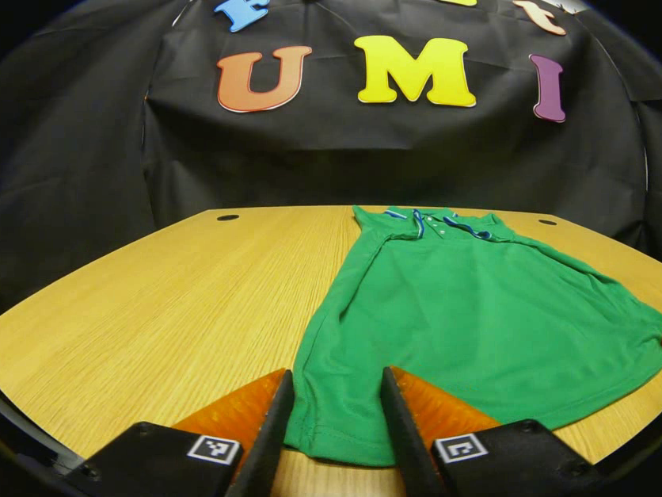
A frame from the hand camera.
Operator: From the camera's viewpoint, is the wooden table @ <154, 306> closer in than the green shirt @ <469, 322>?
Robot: no
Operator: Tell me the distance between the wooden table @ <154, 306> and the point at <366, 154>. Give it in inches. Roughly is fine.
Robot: about 23 inches
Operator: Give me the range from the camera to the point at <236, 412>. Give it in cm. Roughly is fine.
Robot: about 8 centimeters
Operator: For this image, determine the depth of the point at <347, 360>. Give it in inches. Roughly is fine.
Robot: about 6 inches
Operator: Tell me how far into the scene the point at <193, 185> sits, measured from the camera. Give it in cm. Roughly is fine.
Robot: about 69 centimeters
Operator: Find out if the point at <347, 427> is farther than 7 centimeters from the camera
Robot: yes
